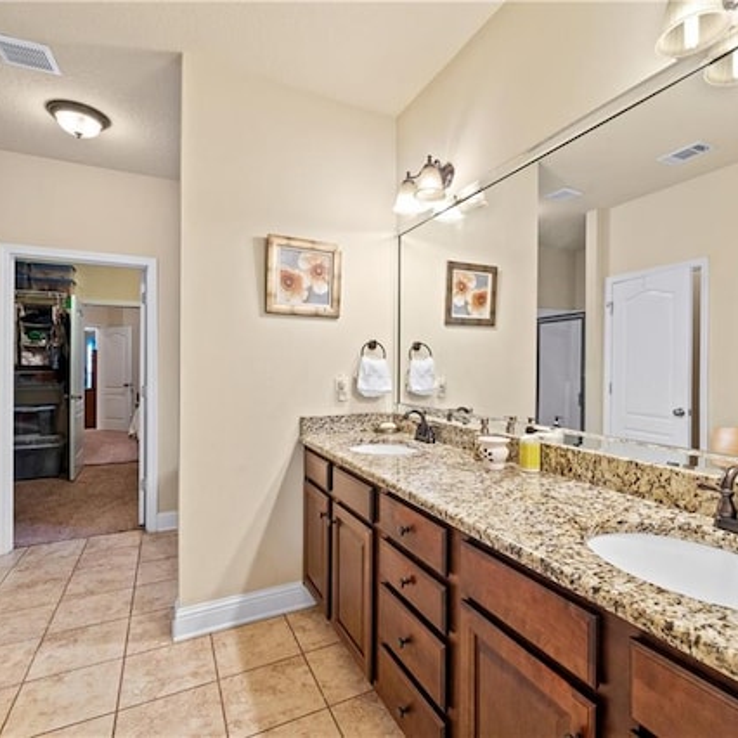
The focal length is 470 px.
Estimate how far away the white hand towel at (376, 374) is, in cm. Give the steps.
Edges: (373, 356), (373, 398)
Physical size ~ 22.7 cm
Size in pixels = 398 - 356 = 42 px
Distance from the camera = focal length * physical size / size in pixels = 470 * 22.7 / 42 = 254.0 cm
